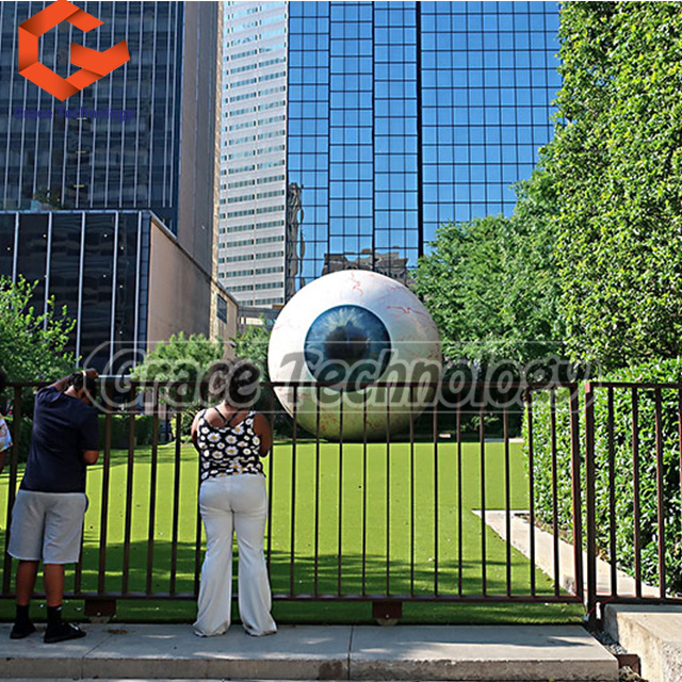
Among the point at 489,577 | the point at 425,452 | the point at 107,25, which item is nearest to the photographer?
the point at 489,577

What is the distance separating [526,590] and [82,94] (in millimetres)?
71960

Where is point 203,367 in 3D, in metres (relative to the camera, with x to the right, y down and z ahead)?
(-6.66, 1.26, 35.53)

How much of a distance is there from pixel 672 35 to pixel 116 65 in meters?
68.2

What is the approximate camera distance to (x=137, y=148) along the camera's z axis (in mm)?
68062

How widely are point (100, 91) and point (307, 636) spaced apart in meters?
72.2

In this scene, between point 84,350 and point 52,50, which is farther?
point 52,50

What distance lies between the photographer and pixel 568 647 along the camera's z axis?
4875 mm

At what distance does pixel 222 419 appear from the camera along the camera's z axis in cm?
520

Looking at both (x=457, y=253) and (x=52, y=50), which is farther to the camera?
(x=52, y=50)

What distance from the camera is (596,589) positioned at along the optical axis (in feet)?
18.1

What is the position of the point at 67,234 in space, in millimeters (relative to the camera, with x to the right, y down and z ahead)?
(-19780, -7673, 53281)

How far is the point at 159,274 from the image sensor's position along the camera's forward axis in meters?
56.7

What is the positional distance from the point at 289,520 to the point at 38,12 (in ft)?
249

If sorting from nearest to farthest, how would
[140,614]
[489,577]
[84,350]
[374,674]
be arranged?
1. [374,674]
2. [140,614]
3. [489,577]
4. [84,350]

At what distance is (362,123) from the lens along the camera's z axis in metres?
79.5

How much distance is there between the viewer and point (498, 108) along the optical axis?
76.2m

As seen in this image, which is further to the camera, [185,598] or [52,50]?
[52,50]

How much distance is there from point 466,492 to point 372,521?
2886 millimetres

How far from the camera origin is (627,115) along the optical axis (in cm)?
796

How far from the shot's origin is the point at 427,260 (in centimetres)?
4497

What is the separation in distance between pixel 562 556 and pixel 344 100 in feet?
256

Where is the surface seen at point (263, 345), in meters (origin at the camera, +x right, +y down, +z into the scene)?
(-4.85, 0.30, 46.19)
